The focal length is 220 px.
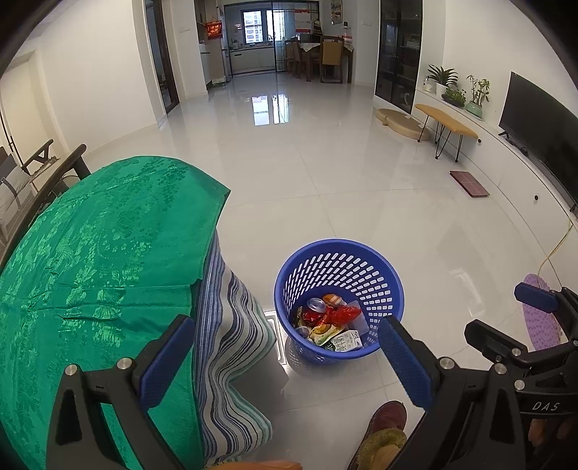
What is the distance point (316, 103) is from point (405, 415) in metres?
2.62

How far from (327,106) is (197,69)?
2.33 m

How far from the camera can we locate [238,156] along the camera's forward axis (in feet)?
4.14

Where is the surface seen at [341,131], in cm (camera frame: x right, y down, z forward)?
(42.8, -90.3, 147.8)

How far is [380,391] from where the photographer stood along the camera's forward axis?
1.576 feet

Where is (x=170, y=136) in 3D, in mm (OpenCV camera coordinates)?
(-1060, -1047, 1659)

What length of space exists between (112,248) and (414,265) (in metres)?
0.87

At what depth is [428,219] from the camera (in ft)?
2.88

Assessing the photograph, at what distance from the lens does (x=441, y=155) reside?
4.316 feet

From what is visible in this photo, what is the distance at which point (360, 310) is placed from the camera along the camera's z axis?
48.0 centimetres

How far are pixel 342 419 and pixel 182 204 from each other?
0.60 m

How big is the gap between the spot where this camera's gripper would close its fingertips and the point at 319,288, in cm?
47.7

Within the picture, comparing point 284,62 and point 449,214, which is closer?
point 449,214

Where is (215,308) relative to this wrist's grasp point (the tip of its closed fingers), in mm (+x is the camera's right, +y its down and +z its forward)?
(-55, 12, 36)

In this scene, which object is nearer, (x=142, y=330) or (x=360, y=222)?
(x=142, y=330)

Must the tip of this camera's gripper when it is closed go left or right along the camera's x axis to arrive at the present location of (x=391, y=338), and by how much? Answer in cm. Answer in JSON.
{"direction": "right", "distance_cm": 4.9}

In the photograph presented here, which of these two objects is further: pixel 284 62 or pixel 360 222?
pixel 284 62

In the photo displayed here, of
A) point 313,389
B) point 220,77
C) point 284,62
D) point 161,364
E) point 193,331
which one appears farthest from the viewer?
point 284,62

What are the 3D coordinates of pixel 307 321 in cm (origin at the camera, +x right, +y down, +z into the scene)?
(5.9, 18.7, 55.5)

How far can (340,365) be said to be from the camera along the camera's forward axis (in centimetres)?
54.1

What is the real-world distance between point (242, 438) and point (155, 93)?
2.97 metres

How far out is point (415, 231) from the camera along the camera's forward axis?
32.75 inches

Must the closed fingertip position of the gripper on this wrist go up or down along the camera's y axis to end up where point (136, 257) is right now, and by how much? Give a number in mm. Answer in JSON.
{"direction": "up", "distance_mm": 27}

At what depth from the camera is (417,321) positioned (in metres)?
0.60

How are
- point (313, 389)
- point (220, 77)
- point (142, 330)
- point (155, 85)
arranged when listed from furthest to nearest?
point (220, 77) → point (155, 85) → point (313, 389) → point (142, 330)

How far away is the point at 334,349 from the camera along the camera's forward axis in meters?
0.50

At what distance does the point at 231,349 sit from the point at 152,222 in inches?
6.33
